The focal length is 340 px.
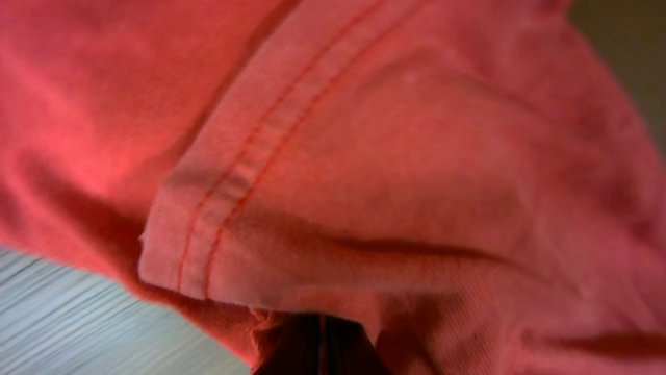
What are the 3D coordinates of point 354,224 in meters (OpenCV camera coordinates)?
(0.007, 0.011, 0.101)

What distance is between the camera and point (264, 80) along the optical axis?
0.304 feet

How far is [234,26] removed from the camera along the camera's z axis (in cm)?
9.3

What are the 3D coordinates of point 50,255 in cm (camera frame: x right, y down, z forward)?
(-7.9, 2.0, 9.5)

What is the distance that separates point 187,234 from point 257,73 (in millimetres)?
48

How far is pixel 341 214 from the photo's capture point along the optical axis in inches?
3.95

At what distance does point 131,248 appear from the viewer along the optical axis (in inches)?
3.78

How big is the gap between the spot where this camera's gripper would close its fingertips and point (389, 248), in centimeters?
2.5

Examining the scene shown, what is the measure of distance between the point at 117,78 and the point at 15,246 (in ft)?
0.184

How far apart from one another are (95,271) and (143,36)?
0.219 ft

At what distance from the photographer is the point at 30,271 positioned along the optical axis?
0.098m

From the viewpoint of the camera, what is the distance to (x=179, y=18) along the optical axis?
0.299 ft

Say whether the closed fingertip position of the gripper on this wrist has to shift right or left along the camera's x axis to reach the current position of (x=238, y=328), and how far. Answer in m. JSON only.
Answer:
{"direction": "left", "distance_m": 0.026}

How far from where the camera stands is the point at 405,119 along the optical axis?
0.327 feet

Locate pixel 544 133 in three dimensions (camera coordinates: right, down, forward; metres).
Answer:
(0.072, -0.018, 0.113)

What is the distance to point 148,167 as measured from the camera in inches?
3.68

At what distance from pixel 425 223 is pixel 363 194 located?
0.022 m

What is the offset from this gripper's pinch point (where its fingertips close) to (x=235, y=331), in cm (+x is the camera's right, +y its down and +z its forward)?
(-2.7, 0.7, 0.3)

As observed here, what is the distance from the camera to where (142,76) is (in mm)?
92

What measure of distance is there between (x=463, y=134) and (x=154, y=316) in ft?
0.357
